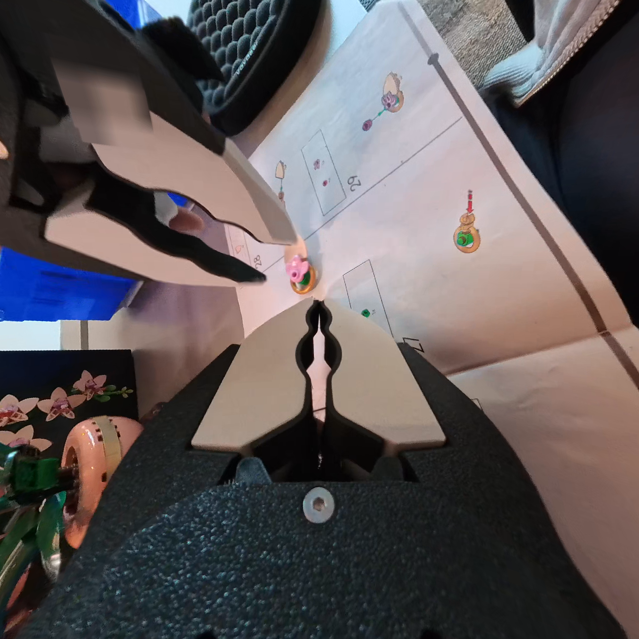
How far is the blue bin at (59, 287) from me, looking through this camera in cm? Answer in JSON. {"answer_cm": 27.5}
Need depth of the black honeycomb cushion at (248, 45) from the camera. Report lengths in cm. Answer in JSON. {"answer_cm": 19.2}
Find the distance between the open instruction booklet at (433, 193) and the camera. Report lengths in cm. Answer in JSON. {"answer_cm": 12.1}
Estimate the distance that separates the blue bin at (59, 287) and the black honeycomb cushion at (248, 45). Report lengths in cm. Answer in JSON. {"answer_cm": 28.3}
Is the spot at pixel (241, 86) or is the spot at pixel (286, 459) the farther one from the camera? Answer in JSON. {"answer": "spot at pixel (241, 86)"}
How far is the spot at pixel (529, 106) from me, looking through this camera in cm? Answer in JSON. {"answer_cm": 12.7}
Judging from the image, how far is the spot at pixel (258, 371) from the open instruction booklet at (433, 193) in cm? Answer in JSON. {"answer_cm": 10.8}
